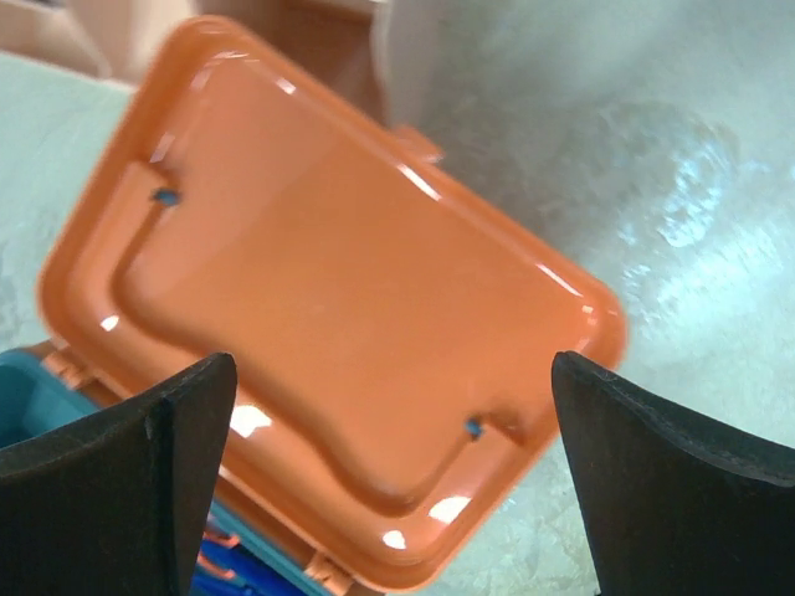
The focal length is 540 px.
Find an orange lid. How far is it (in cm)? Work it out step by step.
Position in the image: (270, 241)
Opposite edges: (102, 159), (527, 468)
Size in pixels = √((527 - 102)² + (468 - 159)²) = 525 px
Actual size ≈ 21.7 cm
Depth = focal length · actual size / size in pixels = 540 · 21.7 / 525 = 22.3 cm
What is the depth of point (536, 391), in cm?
22.1
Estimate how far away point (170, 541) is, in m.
0.107
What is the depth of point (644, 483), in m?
0.095
